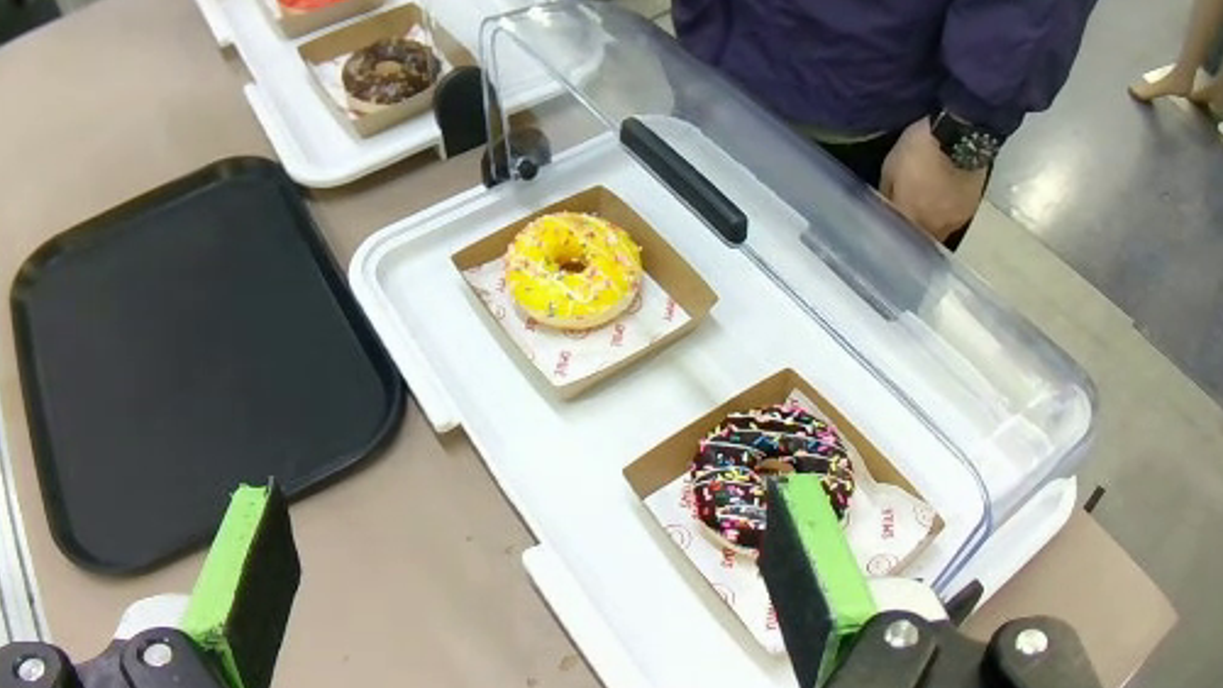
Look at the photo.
For the brown donut at 384,74, is its width over 4.6 inches?
A: No
B: Yes
A
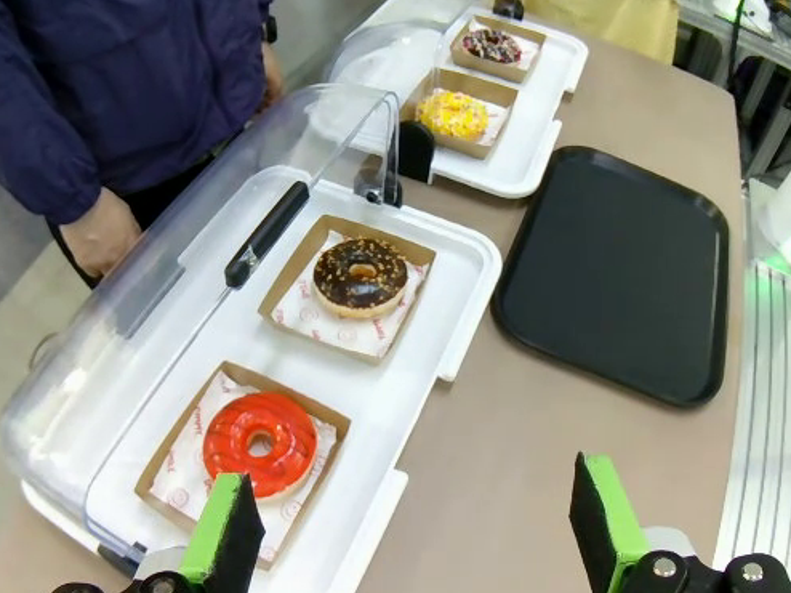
For the chocolate donut at 361,274, is its width over 1.7 inches?
A: Yes
B: No
A
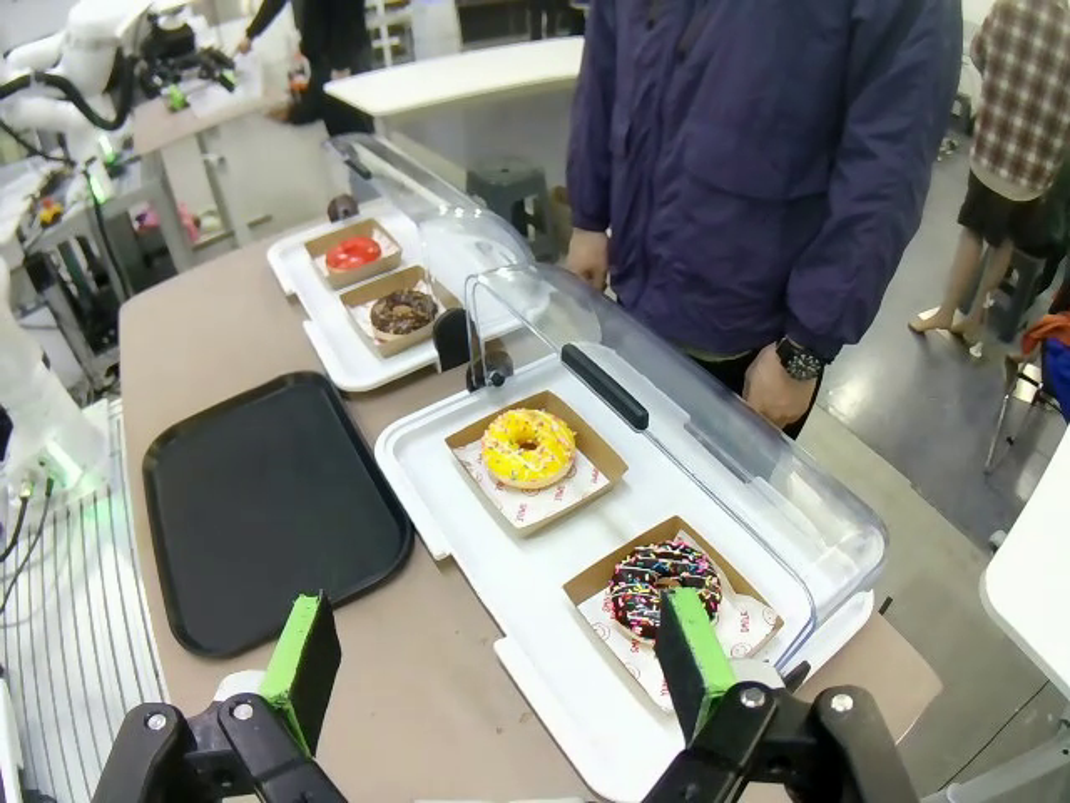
For the donut at 529,447, is its width over 6 inches?
A: No
B: Yes
A
